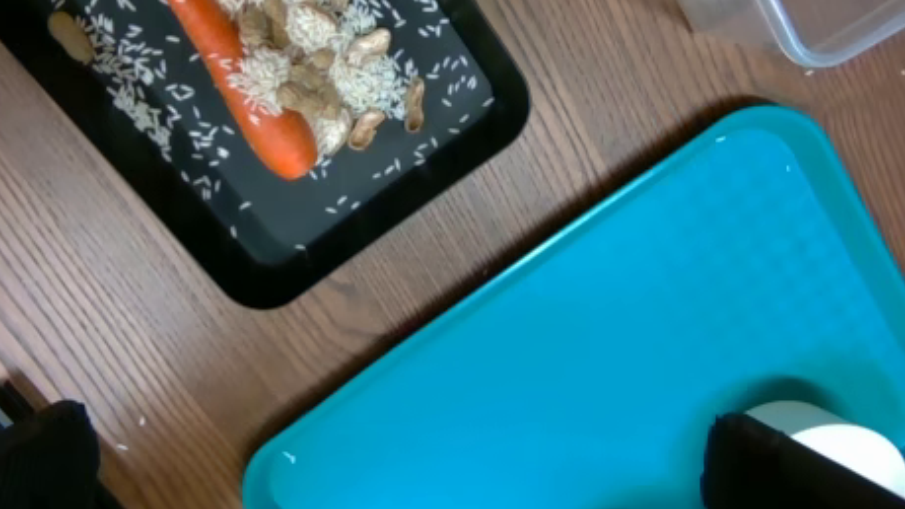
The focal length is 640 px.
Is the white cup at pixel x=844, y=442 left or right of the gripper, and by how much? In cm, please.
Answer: Right: 25.7 centimeters
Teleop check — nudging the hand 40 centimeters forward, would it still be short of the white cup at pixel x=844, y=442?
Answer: No
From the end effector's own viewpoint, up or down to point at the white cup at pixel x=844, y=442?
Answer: Down
